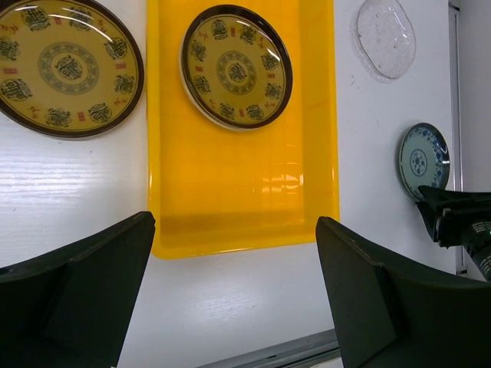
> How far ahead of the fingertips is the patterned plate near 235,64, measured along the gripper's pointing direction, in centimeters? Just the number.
27.9
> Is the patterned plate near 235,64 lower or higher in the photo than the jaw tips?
higher
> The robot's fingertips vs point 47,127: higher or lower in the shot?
lower
